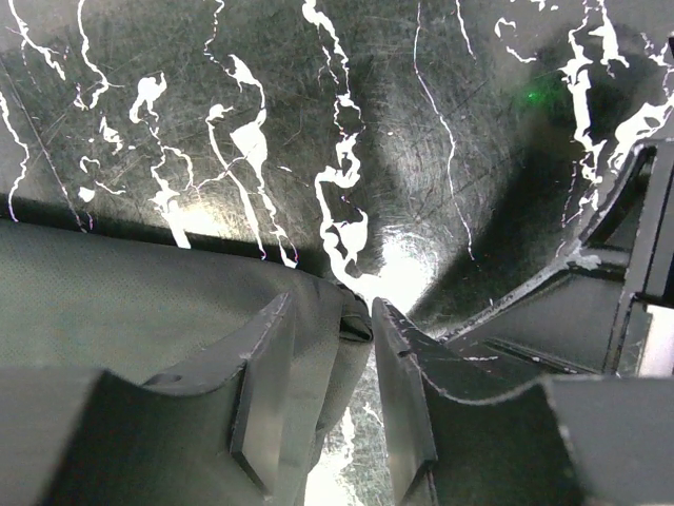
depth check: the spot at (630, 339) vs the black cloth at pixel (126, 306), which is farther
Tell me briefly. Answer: It's the black cloth at pixel (126, 306).
